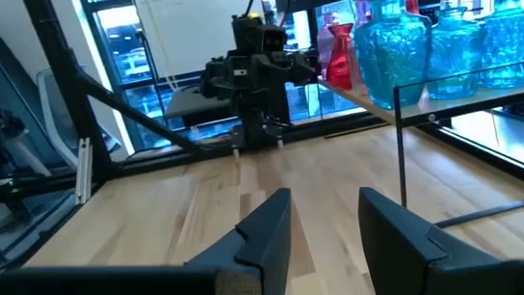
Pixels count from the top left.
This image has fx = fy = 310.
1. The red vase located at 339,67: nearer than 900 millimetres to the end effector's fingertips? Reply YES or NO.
YES.
